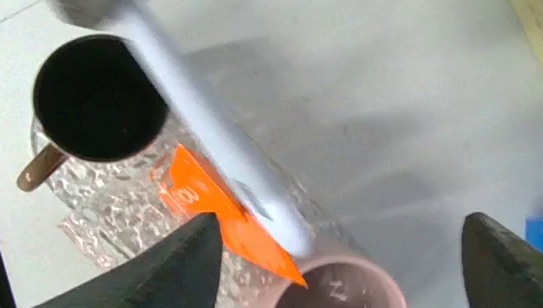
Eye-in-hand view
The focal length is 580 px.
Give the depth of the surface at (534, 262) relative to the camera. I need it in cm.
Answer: 9.9 centimetres
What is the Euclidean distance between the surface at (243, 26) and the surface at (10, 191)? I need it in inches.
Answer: 7.4 inches
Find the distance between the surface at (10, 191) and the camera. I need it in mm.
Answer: 384 millimetres
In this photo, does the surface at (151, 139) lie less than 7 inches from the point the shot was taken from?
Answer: no
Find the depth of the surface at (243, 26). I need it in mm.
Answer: 422 millimetres
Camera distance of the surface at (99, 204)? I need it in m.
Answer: 0.393 metres
